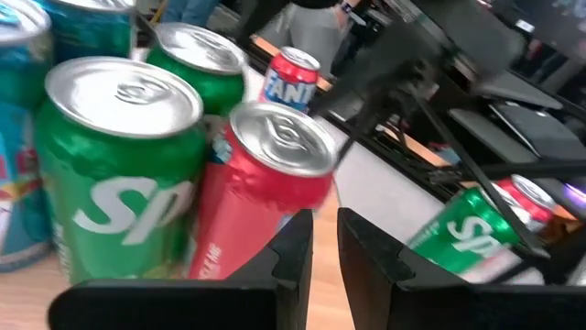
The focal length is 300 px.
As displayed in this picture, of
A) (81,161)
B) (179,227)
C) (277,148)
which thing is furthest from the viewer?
(179,227)

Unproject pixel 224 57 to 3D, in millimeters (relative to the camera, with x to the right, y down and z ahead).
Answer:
(-42, -65, 174)

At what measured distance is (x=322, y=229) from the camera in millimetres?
278

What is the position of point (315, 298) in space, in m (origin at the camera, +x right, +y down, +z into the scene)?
(0.015, 0.097, 0.220)

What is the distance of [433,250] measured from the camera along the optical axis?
0.33 metres

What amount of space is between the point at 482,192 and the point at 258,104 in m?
0.26

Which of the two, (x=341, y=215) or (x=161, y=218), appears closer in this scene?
(x=341, y=215)

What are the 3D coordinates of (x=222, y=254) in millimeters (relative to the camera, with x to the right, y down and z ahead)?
(-37, 44, 150)

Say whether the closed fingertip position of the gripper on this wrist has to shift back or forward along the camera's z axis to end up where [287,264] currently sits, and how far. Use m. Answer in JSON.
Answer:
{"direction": "back", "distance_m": 0.045}

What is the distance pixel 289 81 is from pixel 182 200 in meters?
0.26

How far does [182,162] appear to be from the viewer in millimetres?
122

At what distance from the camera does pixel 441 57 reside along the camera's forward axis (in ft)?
0.47

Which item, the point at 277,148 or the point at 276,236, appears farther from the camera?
the point at 277,148

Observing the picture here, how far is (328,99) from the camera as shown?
0.17m

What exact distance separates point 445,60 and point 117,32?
16.5 cm

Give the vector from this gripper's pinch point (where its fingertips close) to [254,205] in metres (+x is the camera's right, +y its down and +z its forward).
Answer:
(-0.028, -0.002, 0.020)

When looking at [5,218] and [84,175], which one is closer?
[84,175]

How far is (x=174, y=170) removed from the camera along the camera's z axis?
0.394ft

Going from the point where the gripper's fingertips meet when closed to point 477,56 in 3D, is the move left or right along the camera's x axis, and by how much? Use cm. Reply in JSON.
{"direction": "right", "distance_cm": 7.1}

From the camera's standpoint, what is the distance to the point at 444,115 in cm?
74.8

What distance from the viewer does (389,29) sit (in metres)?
0.15

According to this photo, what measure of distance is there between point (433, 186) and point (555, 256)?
19.8cm

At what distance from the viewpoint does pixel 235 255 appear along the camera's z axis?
148 millimetres

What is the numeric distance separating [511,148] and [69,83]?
0.81m

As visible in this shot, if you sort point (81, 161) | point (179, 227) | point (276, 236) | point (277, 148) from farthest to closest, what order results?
1. point (179, 227)
2. point (277, 148)
3. point (81, 161)
4. point (276, 236)

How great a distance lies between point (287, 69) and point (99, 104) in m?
0.28

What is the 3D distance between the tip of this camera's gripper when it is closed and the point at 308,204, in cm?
2.1
